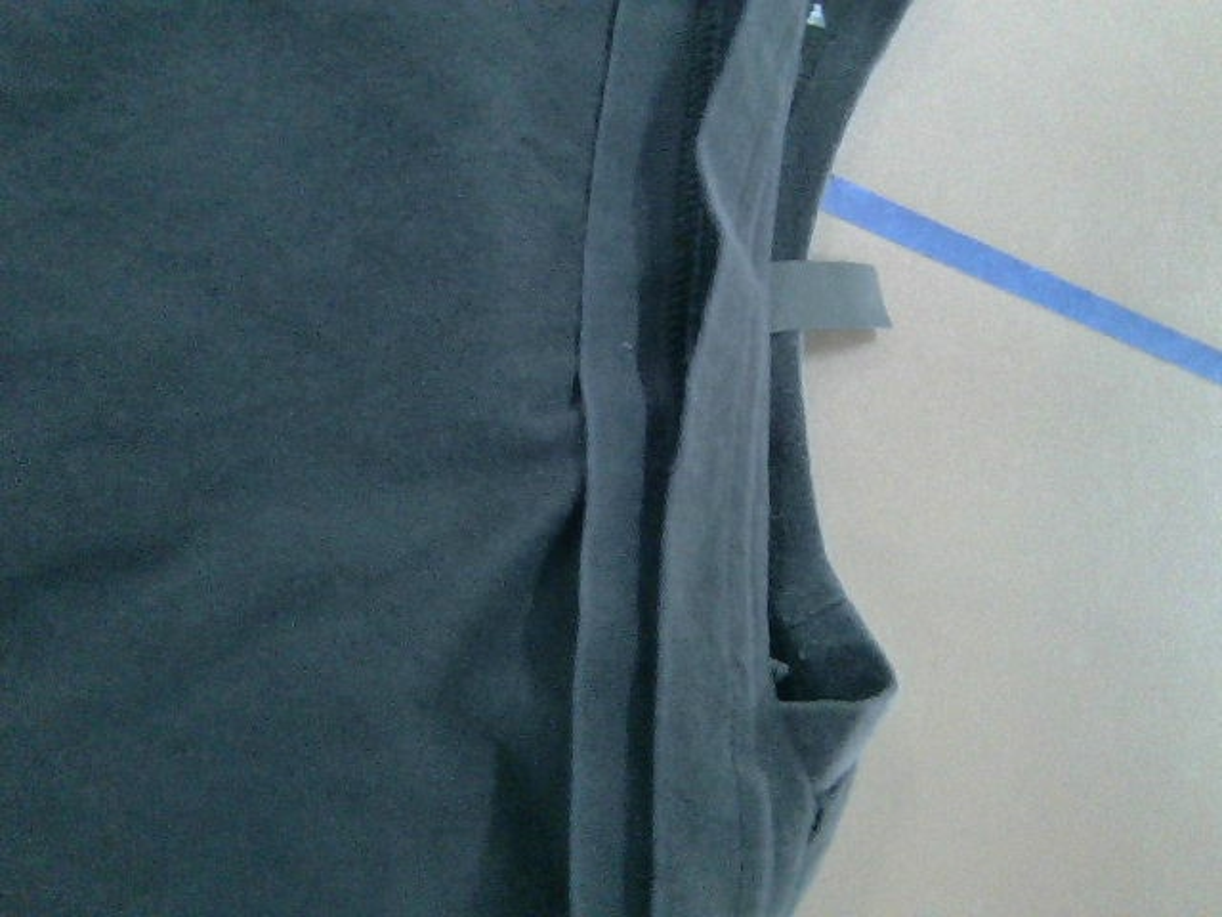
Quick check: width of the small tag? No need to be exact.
16 mm
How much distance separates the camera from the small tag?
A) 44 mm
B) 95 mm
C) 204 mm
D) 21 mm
C)
